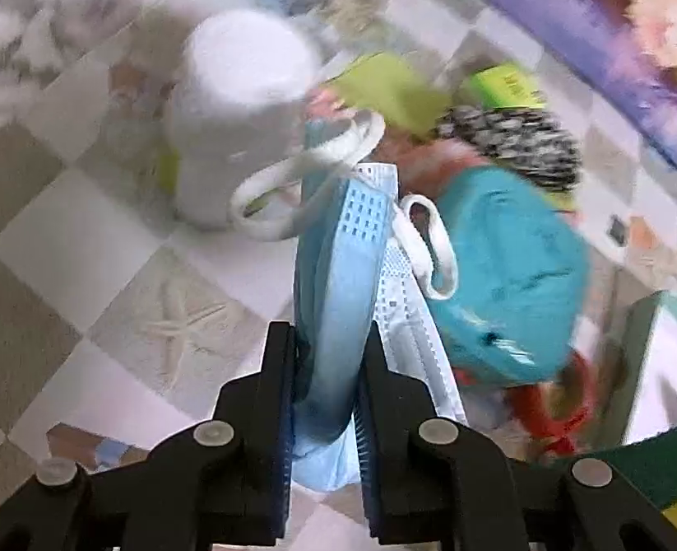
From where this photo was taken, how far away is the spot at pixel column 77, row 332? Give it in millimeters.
about 210 mm

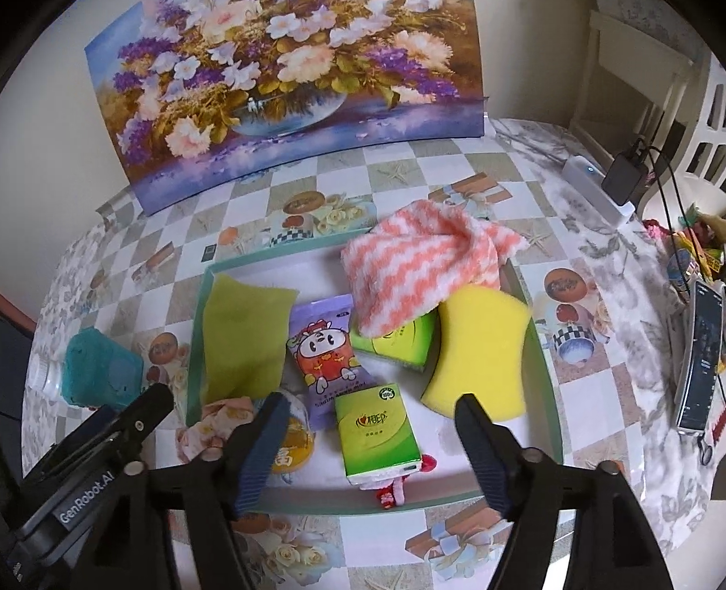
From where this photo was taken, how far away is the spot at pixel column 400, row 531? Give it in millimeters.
about 163 mm

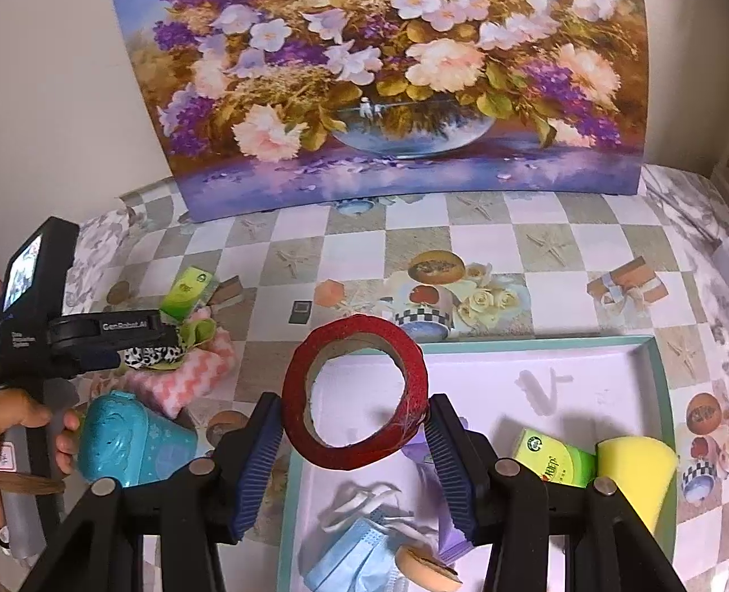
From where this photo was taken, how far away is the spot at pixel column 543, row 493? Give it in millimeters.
about 62 mm

